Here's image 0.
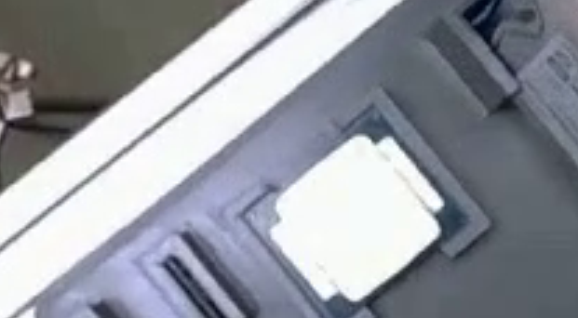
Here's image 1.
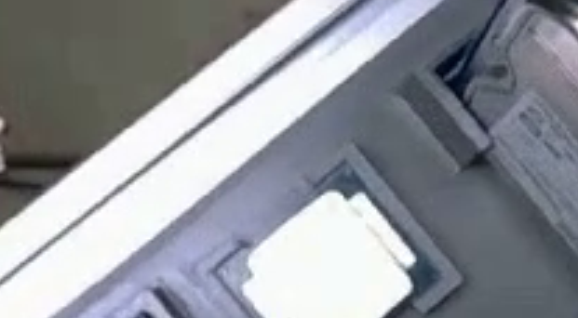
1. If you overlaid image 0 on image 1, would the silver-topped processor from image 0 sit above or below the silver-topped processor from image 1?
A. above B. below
A
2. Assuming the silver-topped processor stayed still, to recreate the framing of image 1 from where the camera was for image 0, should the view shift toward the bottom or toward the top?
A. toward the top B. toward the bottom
A
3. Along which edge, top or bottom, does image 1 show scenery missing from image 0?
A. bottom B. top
B
